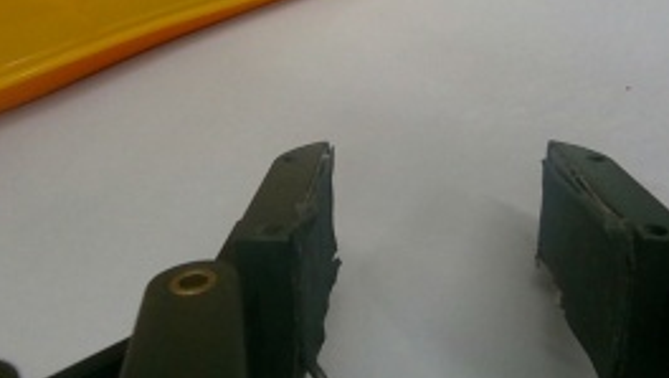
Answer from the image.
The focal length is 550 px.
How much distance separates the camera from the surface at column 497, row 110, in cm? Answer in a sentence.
In camera coordinates, the surface at column 497, row 110 has a depth of 13.4 centimetres.
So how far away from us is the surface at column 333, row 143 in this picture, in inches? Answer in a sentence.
From the lens, the surface at column 333, row 143 is about 5.5 inches away.
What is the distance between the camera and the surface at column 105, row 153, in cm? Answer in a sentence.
The camera sees the surface at column 105, row 153 at a depth of 15.5 centimetres.
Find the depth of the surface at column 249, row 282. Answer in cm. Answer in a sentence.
The surface at column 249, row 282 has a depth from the camera of 7.2 centimetres.
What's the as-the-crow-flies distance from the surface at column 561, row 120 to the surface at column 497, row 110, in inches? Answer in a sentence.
Measured in 3D, the distance from the surface at column 561, row 120 to the surface at column 497, row 110 is 0.6 inches.
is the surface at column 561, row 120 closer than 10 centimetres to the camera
nope
